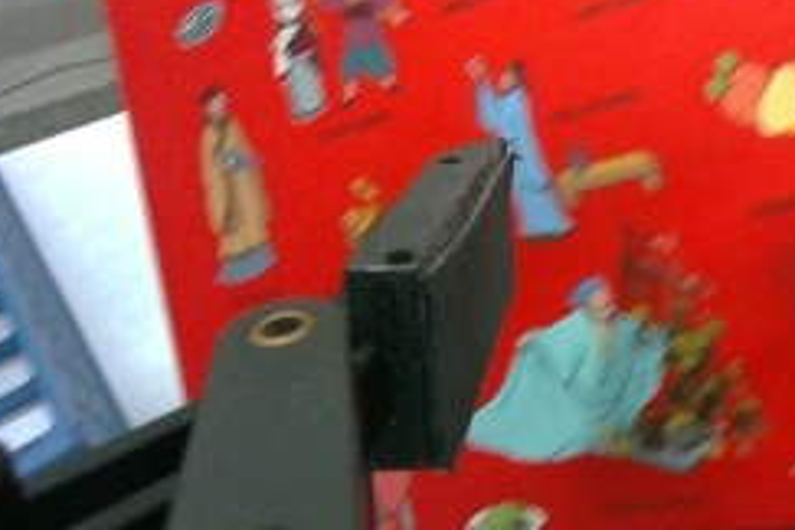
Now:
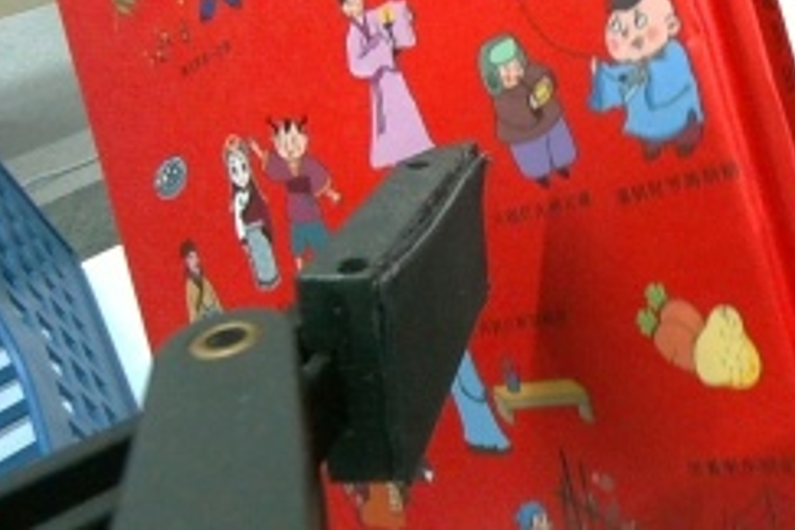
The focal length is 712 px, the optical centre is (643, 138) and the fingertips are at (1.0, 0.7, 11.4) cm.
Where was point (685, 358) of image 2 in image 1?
[746, 116]
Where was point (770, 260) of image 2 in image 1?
out of view
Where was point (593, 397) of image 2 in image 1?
[660, 162]
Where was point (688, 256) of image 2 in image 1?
[756, 28]
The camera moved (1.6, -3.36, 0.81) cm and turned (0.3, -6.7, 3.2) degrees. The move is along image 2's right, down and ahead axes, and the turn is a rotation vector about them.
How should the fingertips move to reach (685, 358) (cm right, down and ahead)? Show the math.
In image 1: (746, 116)
Lens distortion: small
Without the rotation = (746, 116) rotated by (-0.3, 6.7, -3.2) degrees = (831, 111)
Parallax in y = 111 - 358 = -247 px
Pixels from centre = 111 - 138 = -27 px
Depth = (focal length * move down - pixels from centre * move ahead) / parallax = (712 * (-3.36) - (-27) * 0.81) / (-247) = (-2392.32 - (-21.87)) / (-247) = -2370.45 / (-247) = 9.6 cm
Right of the camera = (x - centre x) * depth / focal length = (685 - 643) * 9.6 / 712 = 0.6 cm
Down from the camera = (y - centre y) * depth / focal length = (358 - 138) * 9.6 / 712 = 3.0 cm
Offset = (right, down, depth) - fingertips = (0.6, 3.0, 9.6) - (1.0, 0.7, 11.4) = (-0.4, 2.3, -1.8) cm
If I closed now, would that point be between the fingertips? maybe
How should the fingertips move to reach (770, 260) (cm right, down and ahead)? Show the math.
In image 1: out of view, so can't triangulate
Depth by eye ≈ 8.2 cm
Right of the camera = (x - centre x) * depth / focal length = (770 - 643) * 8.2 / 712 = 1.5 cm
Down from the camera = (y - centre y) * depth / focal length = (260 - 138) * 8.2 / 712 = 1.4 cm
Offset = (right, down, depth) - fingertips = (1.5, 1.4, 8.2) - (1.0, 0.7, 11.4) = (0.5, 0.7, -3.2) cm
If I closed now, would that point be between the fingertips? maybe
